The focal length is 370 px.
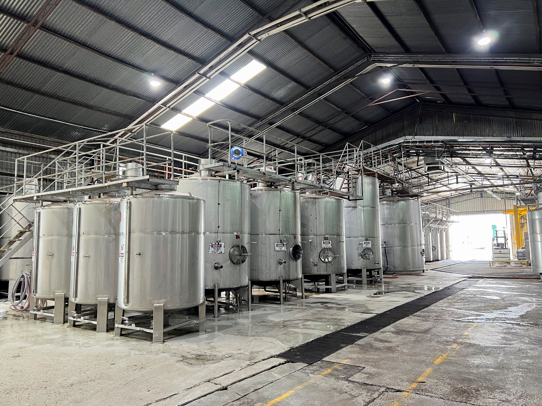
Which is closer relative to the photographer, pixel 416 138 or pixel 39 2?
pixel 39 2

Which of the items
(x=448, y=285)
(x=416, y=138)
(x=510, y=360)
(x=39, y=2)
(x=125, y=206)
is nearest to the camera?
(x=510, y=360)

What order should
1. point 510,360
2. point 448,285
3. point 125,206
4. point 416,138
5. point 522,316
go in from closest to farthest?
point 510,360 → point 125,206 → point 522,316 → point 448,285 → point 416,138

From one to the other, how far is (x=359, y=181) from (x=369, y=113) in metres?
8.62

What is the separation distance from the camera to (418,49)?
1658cm

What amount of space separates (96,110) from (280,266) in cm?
1133

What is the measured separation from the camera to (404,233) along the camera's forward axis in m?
23.8

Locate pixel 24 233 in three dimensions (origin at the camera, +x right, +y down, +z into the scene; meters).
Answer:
(-8.15, 0.99, 12.31)

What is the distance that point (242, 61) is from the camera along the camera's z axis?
1673 cm

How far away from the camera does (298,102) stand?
2089cm

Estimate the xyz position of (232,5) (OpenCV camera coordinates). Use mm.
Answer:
(-1452, -7383, 13898)

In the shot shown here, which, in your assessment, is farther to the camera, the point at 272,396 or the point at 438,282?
the point at 438,282

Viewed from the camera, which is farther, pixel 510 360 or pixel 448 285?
pixel 448 285

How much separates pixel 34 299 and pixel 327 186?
38.2ft

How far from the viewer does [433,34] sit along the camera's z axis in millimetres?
14711

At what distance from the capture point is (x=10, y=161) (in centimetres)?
1658

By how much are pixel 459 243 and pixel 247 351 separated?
221ft

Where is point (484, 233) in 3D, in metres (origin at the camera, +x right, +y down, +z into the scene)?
(36.87, 5.26, 64.38)

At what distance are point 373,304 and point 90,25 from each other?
1361cm

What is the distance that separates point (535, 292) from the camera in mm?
14562

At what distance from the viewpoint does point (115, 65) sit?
15.0 m

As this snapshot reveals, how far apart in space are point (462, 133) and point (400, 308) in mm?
15458

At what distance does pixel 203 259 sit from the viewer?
346 inches
